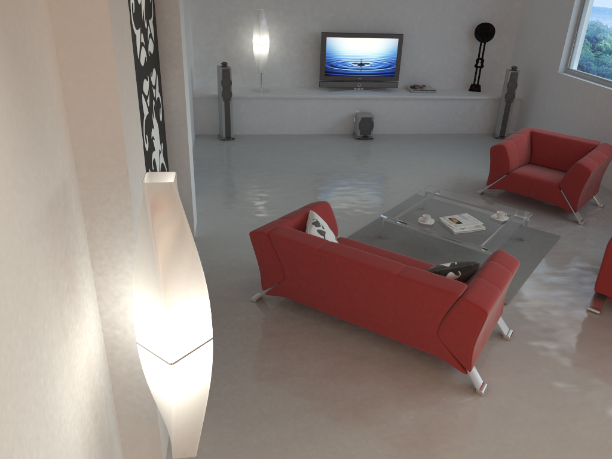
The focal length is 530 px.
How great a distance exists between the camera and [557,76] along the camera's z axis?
26.3ft

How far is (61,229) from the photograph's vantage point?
6.26 ft

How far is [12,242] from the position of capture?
148 cm

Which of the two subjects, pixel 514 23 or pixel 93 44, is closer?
pixel 93 44

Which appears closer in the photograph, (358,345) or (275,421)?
(275,421)

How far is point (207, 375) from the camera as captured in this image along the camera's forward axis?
2.30m

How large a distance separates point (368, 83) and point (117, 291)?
7419 millimetres

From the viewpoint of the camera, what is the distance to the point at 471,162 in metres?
7.82

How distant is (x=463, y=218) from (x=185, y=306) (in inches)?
148

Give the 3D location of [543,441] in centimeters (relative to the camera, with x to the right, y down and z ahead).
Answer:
(141, 126, 315)

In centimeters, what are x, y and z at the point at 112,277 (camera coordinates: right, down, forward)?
(-85, 21, 232)

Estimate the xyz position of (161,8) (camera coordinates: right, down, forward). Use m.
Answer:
(-1.20, -1.84, 4.40)

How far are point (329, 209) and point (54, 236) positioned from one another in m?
2.93

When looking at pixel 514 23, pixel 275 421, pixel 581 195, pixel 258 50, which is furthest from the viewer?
pixel 514 23

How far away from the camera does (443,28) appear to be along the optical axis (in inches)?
354

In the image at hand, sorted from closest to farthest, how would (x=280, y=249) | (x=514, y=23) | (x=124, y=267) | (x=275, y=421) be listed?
(x=124, y=267) < (x=275, y=421) < (x=280, y=249) < (x=514, y=23)

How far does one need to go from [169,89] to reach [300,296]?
2209 mm

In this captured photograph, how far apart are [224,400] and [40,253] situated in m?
1.97

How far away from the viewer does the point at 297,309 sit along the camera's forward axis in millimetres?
4287

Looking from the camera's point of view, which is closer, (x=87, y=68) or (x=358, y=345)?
(x=87, y=68)

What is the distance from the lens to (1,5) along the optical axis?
1.46 m

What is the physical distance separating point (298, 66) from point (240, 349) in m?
6.28

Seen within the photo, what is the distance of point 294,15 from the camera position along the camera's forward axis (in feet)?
28.2
